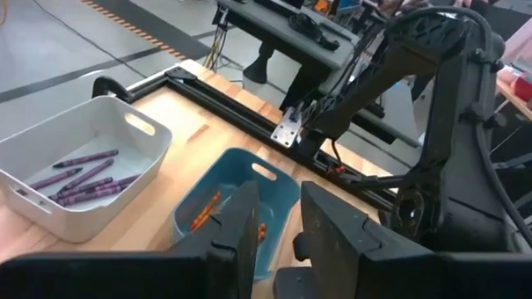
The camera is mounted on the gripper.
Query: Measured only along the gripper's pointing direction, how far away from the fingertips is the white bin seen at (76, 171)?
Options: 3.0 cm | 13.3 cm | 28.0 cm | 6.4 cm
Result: 28.0 cm
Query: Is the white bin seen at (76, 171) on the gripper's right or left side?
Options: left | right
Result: left
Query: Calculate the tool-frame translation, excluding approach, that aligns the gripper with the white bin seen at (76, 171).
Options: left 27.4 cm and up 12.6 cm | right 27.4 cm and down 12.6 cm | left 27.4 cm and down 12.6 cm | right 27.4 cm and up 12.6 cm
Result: left 27.4 cm and down 12.6 cm
